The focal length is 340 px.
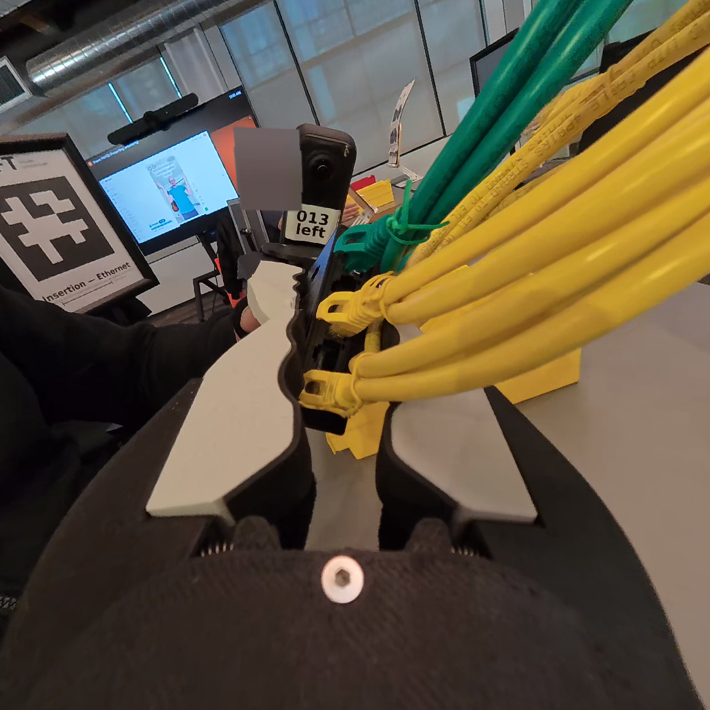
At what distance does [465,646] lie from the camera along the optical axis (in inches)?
1.78

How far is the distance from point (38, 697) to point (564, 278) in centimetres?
8.3

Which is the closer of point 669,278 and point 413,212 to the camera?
point 669,278

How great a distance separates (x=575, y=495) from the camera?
68 millimetres

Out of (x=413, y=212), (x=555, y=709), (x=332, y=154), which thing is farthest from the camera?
(x=332, y=154)

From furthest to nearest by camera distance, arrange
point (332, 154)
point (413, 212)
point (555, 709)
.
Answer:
1. point (332, 154)
2. point (413, 212)
3. point (555, 709)

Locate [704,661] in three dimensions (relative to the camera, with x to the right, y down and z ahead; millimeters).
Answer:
(188, 165, 200)

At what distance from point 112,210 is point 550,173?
85.9cm

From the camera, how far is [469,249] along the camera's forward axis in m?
0.064

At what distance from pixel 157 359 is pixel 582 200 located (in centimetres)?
43.7

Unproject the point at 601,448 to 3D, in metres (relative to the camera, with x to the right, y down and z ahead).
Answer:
(0.219, 0.082, 0.321)

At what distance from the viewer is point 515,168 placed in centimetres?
8.2

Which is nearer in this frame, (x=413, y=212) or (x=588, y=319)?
(x=588, y=319)

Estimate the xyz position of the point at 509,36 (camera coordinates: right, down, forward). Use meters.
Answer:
(0.595, -1.242, 1.324)

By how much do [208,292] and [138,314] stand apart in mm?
3245

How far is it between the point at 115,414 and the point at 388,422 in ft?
1.435

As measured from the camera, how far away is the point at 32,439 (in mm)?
272

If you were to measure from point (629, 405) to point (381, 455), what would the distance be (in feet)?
1.238

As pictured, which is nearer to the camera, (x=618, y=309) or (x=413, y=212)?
(x=618, y=309)

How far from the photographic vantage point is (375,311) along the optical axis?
101 mm

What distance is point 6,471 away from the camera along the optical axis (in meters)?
0.246

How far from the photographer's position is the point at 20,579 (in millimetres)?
220

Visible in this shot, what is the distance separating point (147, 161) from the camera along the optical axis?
10.127 feet
